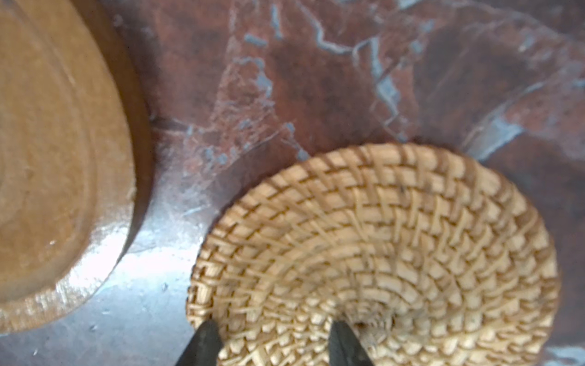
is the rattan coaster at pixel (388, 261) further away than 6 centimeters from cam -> Yes
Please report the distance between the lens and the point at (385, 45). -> 2.8 inches
